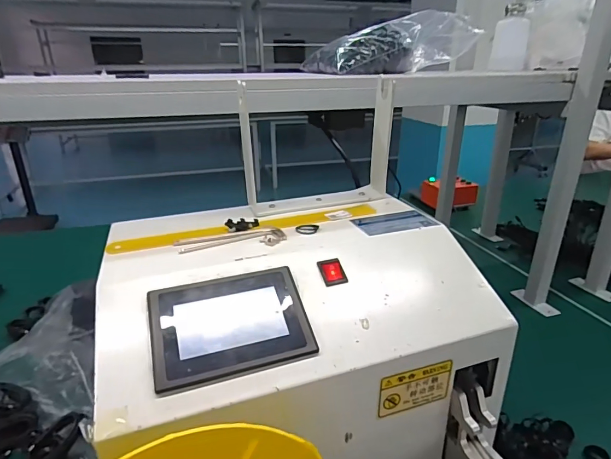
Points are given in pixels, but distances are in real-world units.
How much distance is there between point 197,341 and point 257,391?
69 mm

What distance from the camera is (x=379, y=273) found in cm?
43.3

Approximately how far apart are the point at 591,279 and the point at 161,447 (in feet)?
3.05

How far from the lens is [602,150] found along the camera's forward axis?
1584 millimetres

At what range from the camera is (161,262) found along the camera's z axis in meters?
0.42

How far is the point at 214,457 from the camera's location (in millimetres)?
280

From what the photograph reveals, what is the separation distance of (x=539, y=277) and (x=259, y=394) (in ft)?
2.29

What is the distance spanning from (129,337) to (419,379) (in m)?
0.27

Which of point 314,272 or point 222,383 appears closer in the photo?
point 222,383

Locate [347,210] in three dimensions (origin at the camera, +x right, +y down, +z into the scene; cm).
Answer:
(5.6, -2.6, 54.4)

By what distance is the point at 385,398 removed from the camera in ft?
1.26

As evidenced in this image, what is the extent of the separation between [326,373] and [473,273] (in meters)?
0.21

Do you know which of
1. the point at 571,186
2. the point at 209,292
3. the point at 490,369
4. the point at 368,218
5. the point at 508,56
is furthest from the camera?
the point at 508,56

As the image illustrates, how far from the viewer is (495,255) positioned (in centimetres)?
101.8

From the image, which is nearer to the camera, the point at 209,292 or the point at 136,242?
the point at 209,292

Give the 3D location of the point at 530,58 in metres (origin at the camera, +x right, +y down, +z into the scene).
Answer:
(0.465, -0.352, 0.827)

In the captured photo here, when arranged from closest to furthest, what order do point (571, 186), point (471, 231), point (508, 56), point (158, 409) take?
point (158, 409)
point (571, 186)
point (508, 56)
point (471, 231)

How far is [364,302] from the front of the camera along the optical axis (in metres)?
0.41

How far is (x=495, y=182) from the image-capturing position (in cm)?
107.5

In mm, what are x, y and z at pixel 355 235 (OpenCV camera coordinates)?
(60, 8, 476)

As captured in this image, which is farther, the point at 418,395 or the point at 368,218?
the point at 368,218

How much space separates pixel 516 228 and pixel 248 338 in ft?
3.32

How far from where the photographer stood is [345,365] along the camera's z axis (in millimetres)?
356
